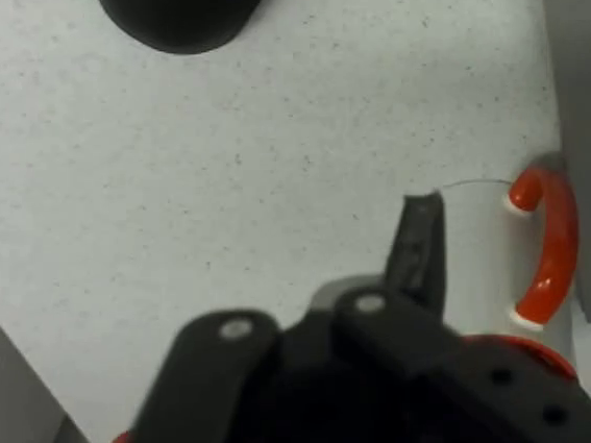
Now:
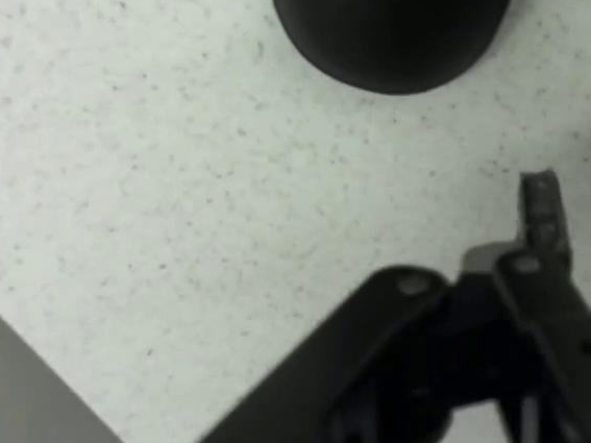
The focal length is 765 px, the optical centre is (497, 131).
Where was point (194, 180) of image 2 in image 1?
[11, 58]
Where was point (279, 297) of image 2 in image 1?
[60, 147]
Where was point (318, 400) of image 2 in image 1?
on the gripper
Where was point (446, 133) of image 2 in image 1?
[200, 76]
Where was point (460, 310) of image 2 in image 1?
on the gripper
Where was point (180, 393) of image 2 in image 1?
out of view
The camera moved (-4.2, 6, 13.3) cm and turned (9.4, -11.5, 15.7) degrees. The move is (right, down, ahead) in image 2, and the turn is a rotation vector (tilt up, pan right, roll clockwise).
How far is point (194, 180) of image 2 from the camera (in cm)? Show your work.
Same point in image 1: (11, 58)
Lens distortion: small
Without the rotation = (11, 58) rotated by (-9.4, 11.5, -15.7) degrees = (214, 287)
Parallax in y = 287 - 180 = 107 px
Pixels from centre = 287 - 131 = 156 px
Depth = (focal length × move down - pixels from centre × move ahead) / parallax = (765 × 6 - 156 × 13.3) / 107 = (4590 - 2074.8) / 107 = 2515.2 / 107 = 23.5 cm
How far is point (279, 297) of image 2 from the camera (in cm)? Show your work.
Same point in image 1: (60, 147)
Lens distortion: small
Without the rotation = (60, 147) rotated by (-9.4, 11.5, -15.7) degrees = (270, 358)
Parallax in y = 358 - 297 = 61 px
Pixels from centre = 358 - 131 = 227 px
Depth = (focal length × move down - pixels from centre × move ahead) / parallax = (765 × 6 - 227 × 13.3) / 61 = (4590 - 3019.1) / 61 = 1570.9 / 61 = 25.8 cm
